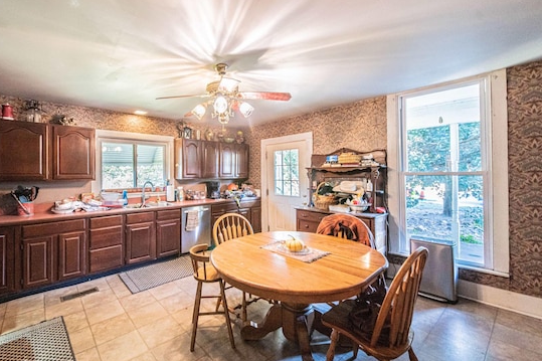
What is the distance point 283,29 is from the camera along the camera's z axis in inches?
73.1

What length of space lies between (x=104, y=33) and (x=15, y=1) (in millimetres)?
464

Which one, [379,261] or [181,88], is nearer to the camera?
[379,261]

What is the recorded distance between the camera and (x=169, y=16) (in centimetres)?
167

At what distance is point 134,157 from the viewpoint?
13.8 feet

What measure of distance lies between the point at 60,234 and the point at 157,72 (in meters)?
2.32

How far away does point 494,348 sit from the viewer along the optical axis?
2.02 m

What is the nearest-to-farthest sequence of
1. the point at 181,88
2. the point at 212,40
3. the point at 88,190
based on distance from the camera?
the point at 212,40 → the point at 181,88 → the point at 88,190

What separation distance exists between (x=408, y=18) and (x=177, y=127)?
3974 millimetres

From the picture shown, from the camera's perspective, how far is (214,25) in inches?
70.2

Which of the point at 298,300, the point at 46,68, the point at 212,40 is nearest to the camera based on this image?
the point at 298,300

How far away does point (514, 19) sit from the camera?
6.17ft

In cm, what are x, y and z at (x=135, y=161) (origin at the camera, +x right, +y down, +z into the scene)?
(-235, -32, 422)

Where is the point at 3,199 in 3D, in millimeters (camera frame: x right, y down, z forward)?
(-3439, 251, 3042)

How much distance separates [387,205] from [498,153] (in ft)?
4.10

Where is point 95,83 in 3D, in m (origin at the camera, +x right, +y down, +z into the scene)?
(-2.00, -1.09, 2.80)

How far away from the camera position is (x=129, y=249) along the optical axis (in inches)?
137

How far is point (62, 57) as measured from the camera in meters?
2.18

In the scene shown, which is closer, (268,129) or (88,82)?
(88,82)

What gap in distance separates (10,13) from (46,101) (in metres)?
2.25

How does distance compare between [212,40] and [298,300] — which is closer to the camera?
[298,300]

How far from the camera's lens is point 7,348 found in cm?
187

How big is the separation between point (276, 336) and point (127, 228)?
2.61 m
